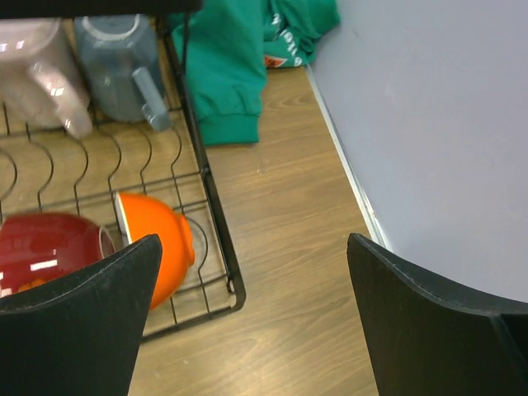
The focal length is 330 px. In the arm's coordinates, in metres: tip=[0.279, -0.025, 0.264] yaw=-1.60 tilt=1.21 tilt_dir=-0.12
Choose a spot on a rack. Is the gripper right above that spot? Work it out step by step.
Rack: at (52, 171)
Spot straight below the gripper: (211, 283)
Error right in the image ≈ -0.184 m
Error up in the image ≈ 0.118 m
Image right, in the arm's axes = (cos(yaw), sin(yaw)) = (cos(-1.60), sin(-1.60)) = (-0.029, -1.000)
Image up, in the arm's axes = (-sin(yaw), cos(yaw)) = (1.000, -0.029)
Move = error right × image right + error up × image up = -0.184 × (-0.029, -1.000) + 0.118 × (1.000, -0.029) = (0.123, 0.181) m
Target = tip + move = (0.279, -0.025) + (0.123, 0.181) = (0.402, 0.156) m
Length of the move = √(0.123² + 0.181²) = 0.219 m
Lined up (within 0.02 m)? 0.219 ≥ 0.02, so no
